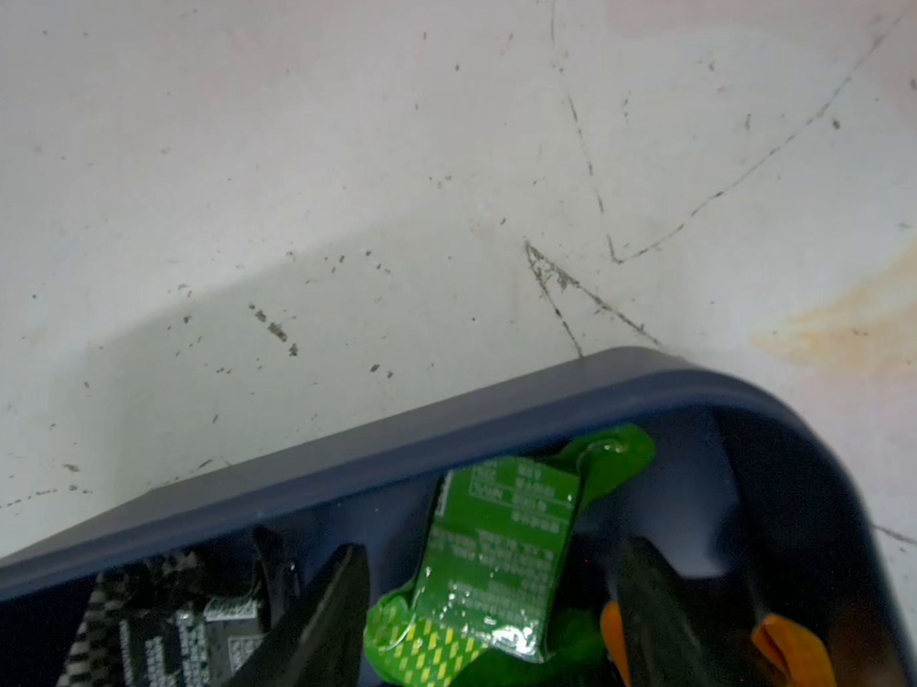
How far is the green packet near (x=499, y=563) from my fingertips, in inches? Return JSON.
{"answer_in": 0.4}
